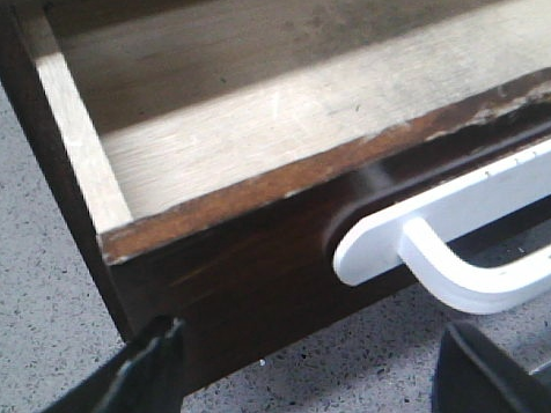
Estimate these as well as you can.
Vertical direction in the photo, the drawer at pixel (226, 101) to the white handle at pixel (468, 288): down.
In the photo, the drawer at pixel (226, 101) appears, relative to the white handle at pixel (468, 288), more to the left.
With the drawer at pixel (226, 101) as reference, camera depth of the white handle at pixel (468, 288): closer.
